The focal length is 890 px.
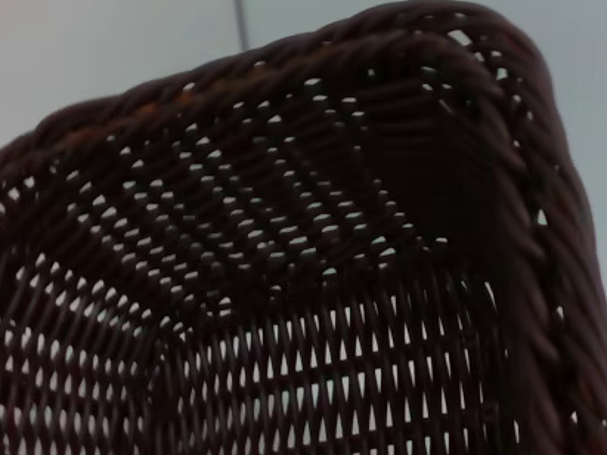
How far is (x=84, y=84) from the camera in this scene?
48.4 cm

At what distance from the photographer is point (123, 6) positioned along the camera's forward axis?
444 millimetres

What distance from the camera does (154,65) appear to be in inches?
18.29

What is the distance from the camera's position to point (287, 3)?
1.362ft

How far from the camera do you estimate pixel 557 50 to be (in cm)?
39.2

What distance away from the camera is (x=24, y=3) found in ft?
1.516

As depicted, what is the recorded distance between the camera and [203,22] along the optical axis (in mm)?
436

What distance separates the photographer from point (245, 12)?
42.5 centimetres

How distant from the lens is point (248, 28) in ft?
1.414
